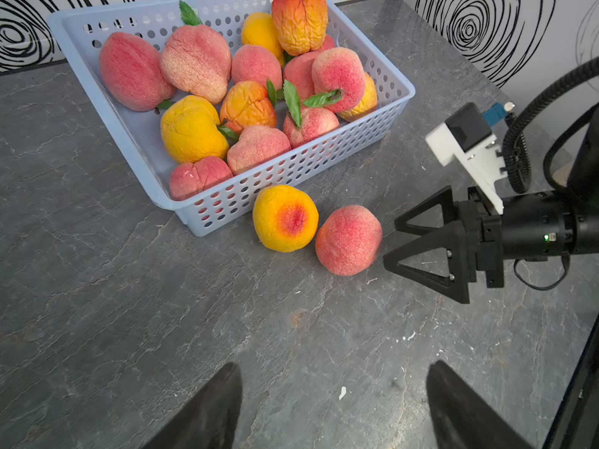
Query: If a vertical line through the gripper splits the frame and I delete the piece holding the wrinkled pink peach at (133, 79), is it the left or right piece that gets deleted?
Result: left
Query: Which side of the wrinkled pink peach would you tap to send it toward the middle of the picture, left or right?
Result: left
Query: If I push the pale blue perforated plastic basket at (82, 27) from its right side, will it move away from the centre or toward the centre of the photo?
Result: away from the centre
